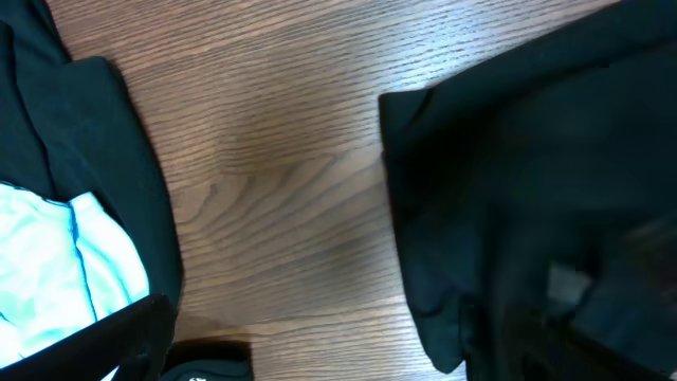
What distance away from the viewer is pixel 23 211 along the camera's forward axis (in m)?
0.255

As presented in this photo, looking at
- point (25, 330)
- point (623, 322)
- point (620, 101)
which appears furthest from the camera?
point (25, 330)

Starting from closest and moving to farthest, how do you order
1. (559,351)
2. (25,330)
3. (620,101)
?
1. (559,351)
2. (620,101)
3. (25,330)

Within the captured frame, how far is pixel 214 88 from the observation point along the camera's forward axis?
23.9 centimetres

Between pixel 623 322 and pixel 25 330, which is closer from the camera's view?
pixel 623 322

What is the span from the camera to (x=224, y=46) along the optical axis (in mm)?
232

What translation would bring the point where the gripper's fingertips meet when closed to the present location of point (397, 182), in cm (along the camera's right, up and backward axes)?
(4.2, 4.0, -15.0)

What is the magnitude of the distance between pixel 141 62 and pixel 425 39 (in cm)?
19.6

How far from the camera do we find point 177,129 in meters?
0.249

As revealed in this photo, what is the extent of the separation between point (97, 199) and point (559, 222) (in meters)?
0.328

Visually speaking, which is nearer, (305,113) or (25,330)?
(305,113)

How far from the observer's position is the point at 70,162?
0.797 ft

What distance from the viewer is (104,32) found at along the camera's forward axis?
0.235 metres

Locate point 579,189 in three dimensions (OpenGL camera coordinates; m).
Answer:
(0.161, 0.001, -0.229)

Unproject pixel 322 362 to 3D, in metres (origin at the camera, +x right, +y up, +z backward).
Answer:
(-0.015, -0.144, -0.289)

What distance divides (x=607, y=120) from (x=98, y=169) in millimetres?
344

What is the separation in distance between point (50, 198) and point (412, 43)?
0.938 feet

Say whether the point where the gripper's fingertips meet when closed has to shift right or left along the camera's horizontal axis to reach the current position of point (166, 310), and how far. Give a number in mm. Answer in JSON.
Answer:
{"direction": "left", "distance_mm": 46}

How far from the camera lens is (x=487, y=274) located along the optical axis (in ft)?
0.823

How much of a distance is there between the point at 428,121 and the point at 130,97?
212 millimetres

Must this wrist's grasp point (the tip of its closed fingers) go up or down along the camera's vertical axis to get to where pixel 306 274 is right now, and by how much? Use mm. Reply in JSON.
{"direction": "down", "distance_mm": 31}

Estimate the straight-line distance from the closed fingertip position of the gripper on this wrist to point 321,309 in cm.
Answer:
19.2

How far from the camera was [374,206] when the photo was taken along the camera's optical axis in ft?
0.825

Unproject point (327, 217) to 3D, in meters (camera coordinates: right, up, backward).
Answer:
(-0.009, -0.019, -0.256)

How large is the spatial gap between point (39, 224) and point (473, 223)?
0.320 m

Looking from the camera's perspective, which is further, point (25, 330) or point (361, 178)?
point (25, 330)

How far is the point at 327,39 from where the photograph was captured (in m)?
0.226
